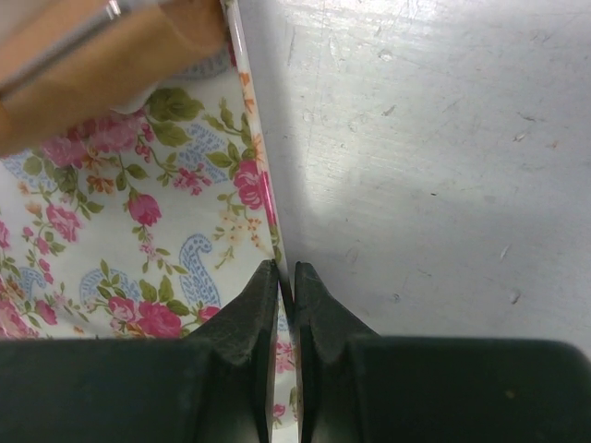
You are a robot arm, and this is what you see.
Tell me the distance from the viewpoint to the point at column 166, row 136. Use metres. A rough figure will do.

0.15 metres

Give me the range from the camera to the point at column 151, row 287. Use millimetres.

181 millimetres

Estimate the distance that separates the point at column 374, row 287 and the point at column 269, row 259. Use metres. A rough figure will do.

0.04 metres

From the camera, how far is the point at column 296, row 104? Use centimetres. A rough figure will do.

13 centimetres

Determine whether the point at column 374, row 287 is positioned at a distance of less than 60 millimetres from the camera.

No

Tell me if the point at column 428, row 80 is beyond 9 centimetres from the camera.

Yes

